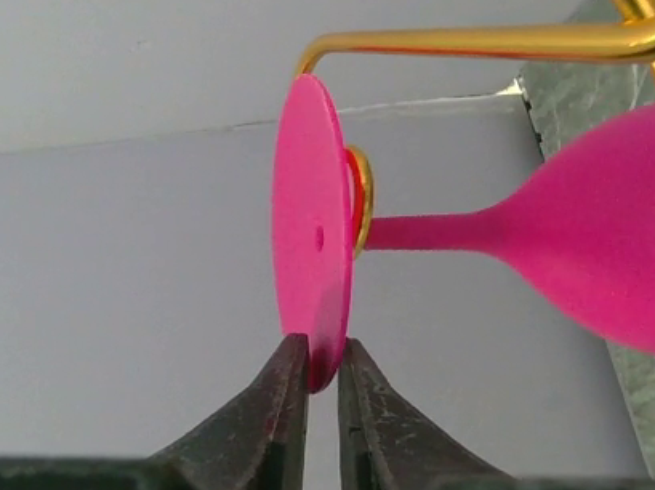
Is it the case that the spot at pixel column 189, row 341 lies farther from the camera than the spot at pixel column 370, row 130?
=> No.
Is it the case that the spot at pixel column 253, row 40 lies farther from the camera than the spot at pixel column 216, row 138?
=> No.
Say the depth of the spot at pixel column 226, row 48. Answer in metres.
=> 0.385 m.
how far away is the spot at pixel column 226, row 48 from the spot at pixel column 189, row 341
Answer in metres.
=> 0.189 m.
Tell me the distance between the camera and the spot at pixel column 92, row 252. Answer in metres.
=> 0.416 m.
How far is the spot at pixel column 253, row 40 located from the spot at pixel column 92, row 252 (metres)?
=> 0.173 m.
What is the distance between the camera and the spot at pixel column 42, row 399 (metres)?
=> 0.381 m.
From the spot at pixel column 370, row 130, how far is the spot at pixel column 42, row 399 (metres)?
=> 0.305 m.
